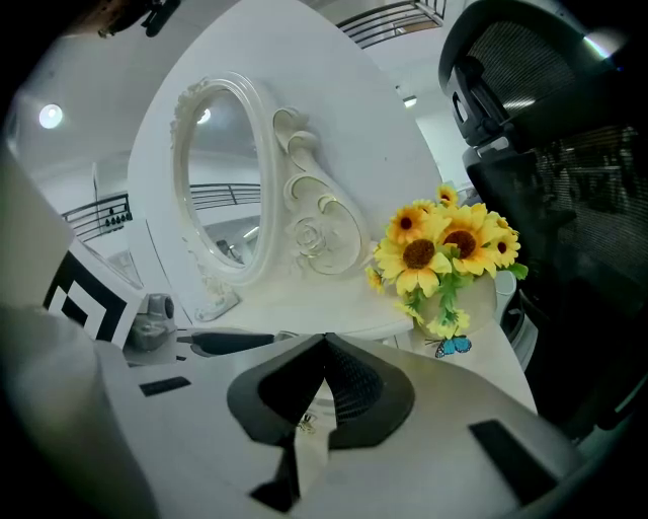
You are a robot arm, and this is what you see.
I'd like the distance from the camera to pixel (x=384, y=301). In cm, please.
Close to 16.5 centimetres.
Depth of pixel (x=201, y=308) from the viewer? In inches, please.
Close to 15.2 inches.
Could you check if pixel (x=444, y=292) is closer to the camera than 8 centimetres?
no
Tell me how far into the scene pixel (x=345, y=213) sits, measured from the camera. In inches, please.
I'd say 9.0 inches.
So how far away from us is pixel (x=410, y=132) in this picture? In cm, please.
It's 18.8 centimetres away.
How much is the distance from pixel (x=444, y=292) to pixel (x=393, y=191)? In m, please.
Best guess: 0.187 metres.
